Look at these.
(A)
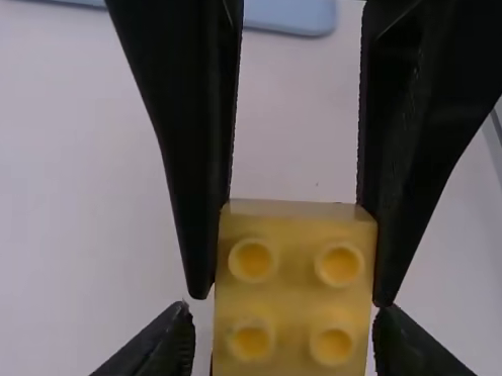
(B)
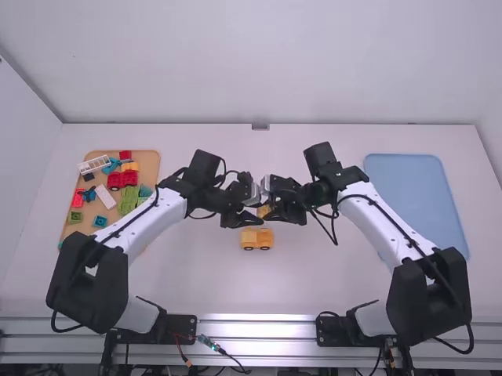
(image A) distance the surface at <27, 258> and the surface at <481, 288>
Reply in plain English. That's roughly 33.2 cm.
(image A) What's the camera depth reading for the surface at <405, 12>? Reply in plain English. The surface at <405, 12> sits about 8.0 cm away.
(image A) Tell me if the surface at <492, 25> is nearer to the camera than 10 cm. yes
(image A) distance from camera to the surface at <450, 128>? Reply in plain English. Estimated at 6.1 cm.
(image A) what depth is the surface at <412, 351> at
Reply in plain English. About 6.7 cm.
